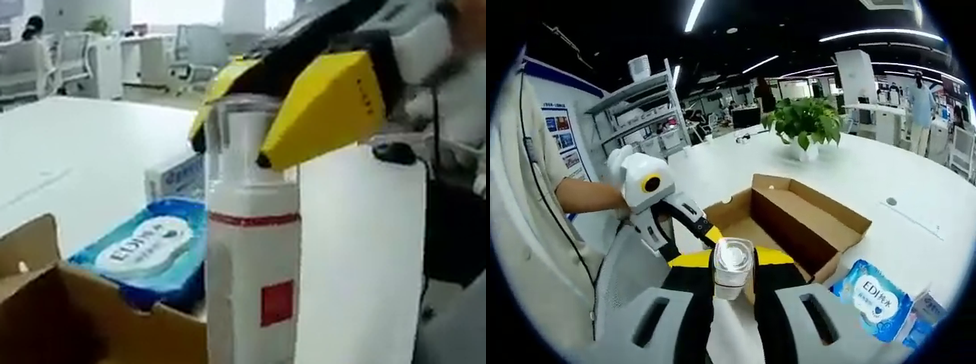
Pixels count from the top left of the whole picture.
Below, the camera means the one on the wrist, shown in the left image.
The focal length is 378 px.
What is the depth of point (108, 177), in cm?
58.9
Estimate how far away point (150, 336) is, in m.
0.24
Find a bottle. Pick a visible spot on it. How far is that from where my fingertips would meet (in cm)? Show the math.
Where the fingertips would meet: pixel (224, 360), depth ~ 12.4 cm
Bottle: pixel (252, 270), depth ~ 11.9 cm
Ahead = object depth - fingertip depth = 11.9 - 12.4 = -0.5 cm
Right of the fingertips ~ 0.9 cm
Down from the fingertips ~ -3.3 cm
Total distance = sqrt(ahead**2 + right**2 + down**2) = sqrt((-0.5)**2 + 0.9**2 + (-3.3)**2) = 3.5 cm
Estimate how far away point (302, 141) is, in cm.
11.0
